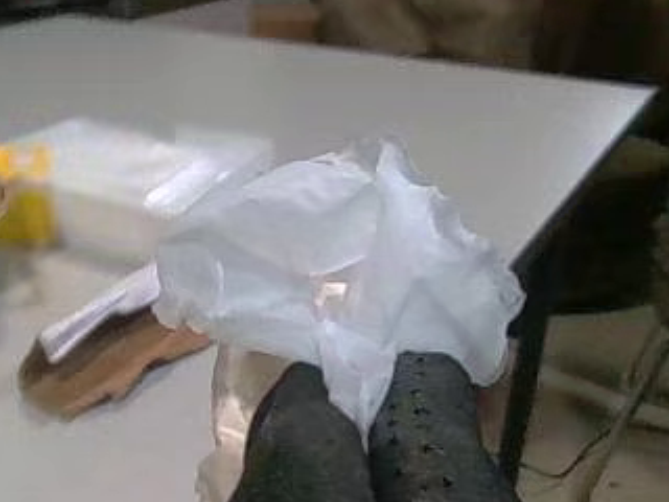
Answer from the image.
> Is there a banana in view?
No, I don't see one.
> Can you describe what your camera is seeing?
A crumpled, translucent white piece of plastic or wrapper is at the tips of my dark gripper fingers, with a white table, a brown and white item and a blurry yellow and white object behind it.
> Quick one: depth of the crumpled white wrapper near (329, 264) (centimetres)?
9.9 cm from the camera.
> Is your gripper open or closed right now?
My gripper looks closed, or nearly so, with its dark fingers close together.
